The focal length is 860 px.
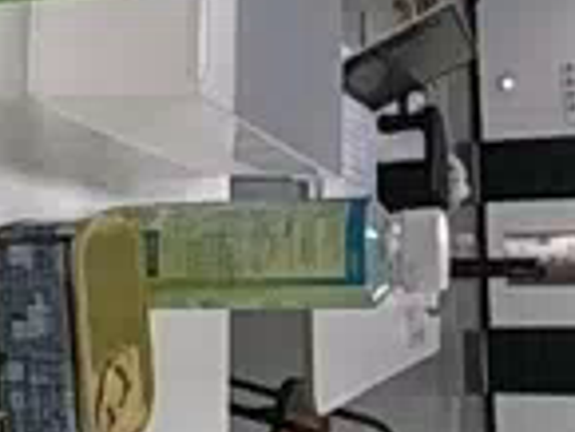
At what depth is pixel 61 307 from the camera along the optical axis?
0.384 metres

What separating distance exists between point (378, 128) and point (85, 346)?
4.278 feet

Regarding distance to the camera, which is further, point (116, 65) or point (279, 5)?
point (279, 5)

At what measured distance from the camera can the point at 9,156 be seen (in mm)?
416

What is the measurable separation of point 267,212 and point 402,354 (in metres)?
1.460

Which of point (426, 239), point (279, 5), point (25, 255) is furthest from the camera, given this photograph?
point (279, 5)

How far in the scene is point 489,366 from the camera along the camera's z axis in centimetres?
841.5

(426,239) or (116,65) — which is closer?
(116,65)

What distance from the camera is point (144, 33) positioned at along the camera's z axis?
39.7cm

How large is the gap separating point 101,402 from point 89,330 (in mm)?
33

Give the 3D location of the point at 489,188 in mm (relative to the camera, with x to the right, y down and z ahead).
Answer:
(1859, -263, 7873)

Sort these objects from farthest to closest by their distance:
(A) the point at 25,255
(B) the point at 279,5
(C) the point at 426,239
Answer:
(B) the point at 279,5 > (C) the point at 426,239 > (A) the point at 25,255

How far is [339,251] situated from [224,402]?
26.9cm

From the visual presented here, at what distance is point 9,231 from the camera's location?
1.288 ft

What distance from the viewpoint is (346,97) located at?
57.49 inches

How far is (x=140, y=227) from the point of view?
0.470 metres

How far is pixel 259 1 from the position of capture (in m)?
0.657

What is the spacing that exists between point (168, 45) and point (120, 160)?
0.469 ft

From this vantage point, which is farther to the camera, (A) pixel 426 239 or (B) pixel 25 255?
(A) pixel 426 239

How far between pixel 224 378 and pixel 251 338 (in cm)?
271.7

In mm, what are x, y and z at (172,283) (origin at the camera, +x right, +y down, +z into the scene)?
(-60, 34, 463)

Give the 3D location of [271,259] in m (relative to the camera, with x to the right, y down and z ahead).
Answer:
(-0.008, 0.021, 0.444)

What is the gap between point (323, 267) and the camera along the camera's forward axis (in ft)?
1.430
